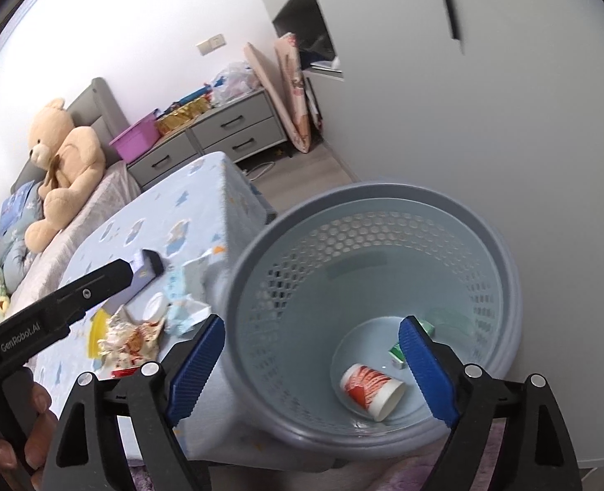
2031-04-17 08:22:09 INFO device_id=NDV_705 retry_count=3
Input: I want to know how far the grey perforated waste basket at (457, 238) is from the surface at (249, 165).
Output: 1.448m.
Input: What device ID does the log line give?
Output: NDV_705
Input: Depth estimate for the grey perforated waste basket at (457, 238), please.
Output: 0.220m.
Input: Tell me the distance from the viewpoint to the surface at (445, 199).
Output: 0.214m.
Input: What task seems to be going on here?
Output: Someone seems to be using a hand-held gripper to clear rubbish from the table into a basket.
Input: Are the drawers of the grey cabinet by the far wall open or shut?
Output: Shut
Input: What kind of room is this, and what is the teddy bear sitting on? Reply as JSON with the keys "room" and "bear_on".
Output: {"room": "bedroom", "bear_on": "bed"}
